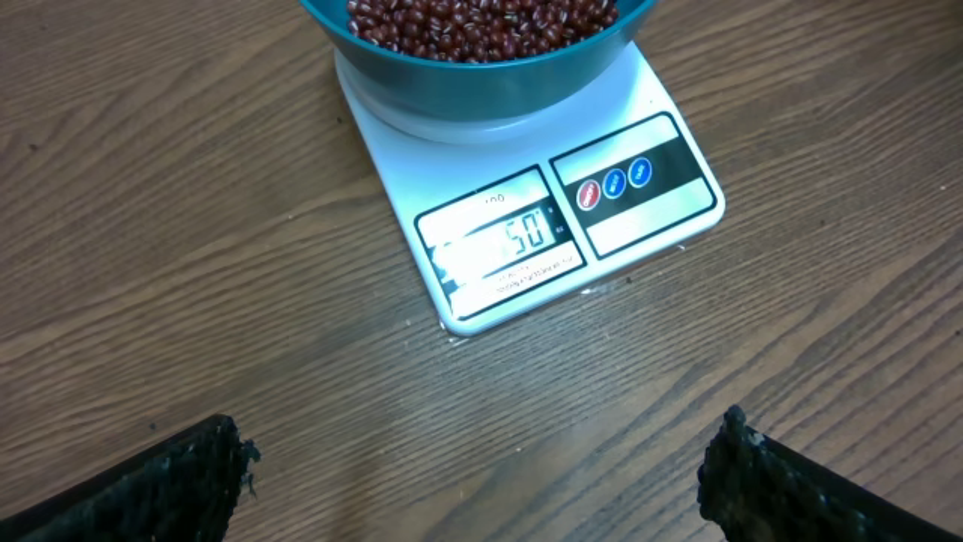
Figure out whether the white scale seen at (539, 197) lies left or right of the hand. Answer in a sentence.
Answer: Relative to my fingers, the white scale seen at (539, 197) is on my right.
How much approach distance remains between the fingertips and the white scale seen at (539, 197) in centimeters? Answer in a sentence.
Answer: In the pointing direction, the distance still to close between the jaws and the white scale seen at (539, 197) is 15.9 centimeters.
